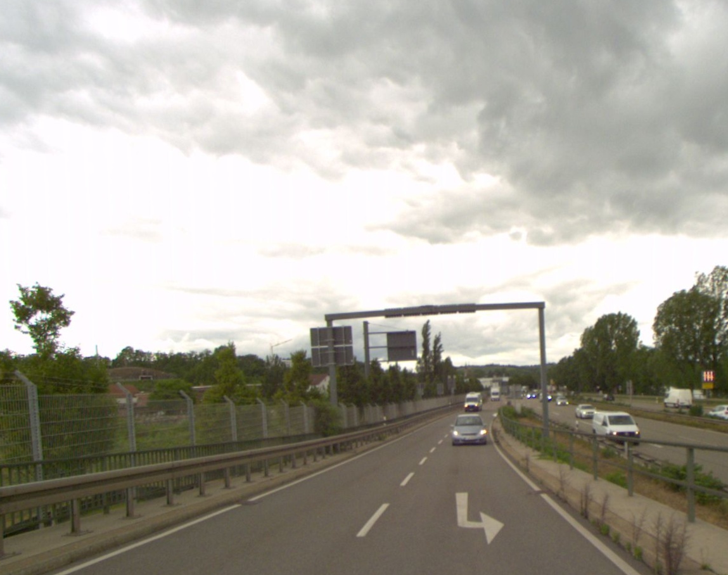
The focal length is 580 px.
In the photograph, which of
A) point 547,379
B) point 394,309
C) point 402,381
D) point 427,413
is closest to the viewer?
point 547,379

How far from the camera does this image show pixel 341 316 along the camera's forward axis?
31.2 metres

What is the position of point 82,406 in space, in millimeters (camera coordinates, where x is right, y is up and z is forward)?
(-5337, -2347, 11755)

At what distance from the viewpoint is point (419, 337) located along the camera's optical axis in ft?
155

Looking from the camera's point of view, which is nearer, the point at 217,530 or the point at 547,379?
the point at 217,530

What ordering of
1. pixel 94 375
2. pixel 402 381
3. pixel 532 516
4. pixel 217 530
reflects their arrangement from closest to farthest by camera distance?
pixel 532 516, pixel 217 530, pixel 94 375, pixel 402 381

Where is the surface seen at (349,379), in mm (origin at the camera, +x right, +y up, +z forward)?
(-829, -5511, 34706)

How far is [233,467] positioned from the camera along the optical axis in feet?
43.5

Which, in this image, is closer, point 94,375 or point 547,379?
point 94,375

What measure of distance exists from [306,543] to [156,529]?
8.74 ft

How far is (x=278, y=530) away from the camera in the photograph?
892 centimetres

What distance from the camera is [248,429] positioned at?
56.2 ft

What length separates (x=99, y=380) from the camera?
40.9 ft

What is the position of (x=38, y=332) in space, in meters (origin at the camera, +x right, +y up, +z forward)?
(-6.10, -0.99, 12.12)

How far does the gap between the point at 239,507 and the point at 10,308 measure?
568 centimetres

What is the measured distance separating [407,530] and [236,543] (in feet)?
8.21

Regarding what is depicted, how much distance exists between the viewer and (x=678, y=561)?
408cm

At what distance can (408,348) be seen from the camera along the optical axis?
4707 centimetres

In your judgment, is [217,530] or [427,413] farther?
[427,413]

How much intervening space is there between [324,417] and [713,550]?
20570 mm

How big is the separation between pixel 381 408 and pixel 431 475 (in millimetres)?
24855

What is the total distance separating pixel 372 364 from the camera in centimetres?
4708

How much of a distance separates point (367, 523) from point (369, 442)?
2242 centimetres
